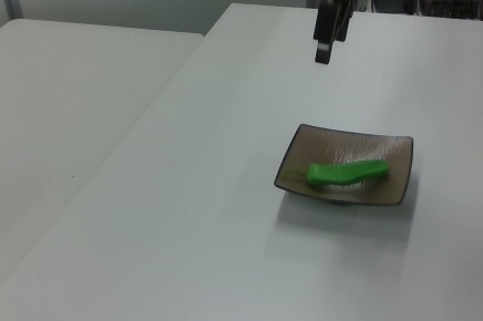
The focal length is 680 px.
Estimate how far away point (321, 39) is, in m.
0.987
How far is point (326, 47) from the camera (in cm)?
100.9
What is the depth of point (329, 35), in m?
0.979
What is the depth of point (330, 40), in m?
0.985
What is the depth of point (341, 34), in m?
1.094
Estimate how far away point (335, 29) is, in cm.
99.9
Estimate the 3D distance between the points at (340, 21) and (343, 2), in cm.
2.8
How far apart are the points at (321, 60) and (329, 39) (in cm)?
4.9
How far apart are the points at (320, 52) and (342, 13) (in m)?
0.064
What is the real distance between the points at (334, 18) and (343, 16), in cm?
3.9
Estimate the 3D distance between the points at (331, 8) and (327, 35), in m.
0.042
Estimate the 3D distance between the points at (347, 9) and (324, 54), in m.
0.073
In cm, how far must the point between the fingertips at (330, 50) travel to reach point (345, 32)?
4.7
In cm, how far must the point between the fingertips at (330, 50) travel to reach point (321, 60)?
5.6
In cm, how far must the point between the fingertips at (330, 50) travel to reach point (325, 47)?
5.9
